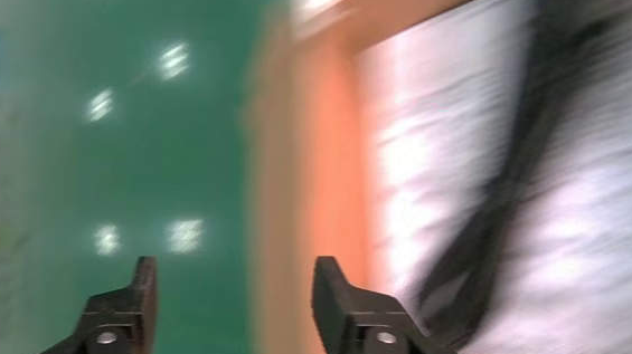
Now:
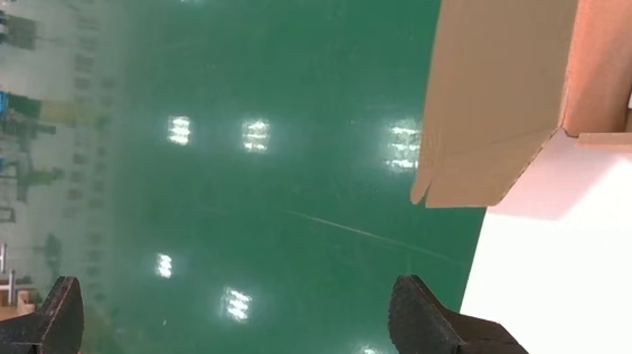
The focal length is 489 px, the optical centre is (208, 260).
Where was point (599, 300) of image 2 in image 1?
out of view
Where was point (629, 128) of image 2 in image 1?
hidden
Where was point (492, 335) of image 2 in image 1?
on the gripper
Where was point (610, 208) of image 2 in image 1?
out of view
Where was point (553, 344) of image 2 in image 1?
out of view
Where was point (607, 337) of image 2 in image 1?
out of view
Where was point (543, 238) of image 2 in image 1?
out of view
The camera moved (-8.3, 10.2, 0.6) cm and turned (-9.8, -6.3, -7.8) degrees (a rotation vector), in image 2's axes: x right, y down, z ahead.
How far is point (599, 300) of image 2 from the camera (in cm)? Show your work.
Same point in image 1: out of view, so can't triangulate
Depth by eye ≈ 29.0 cm
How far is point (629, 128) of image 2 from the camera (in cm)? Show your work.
Same point in image 1: hidden, so can't triangulate
Depth by eye ≈ 27.7 cm
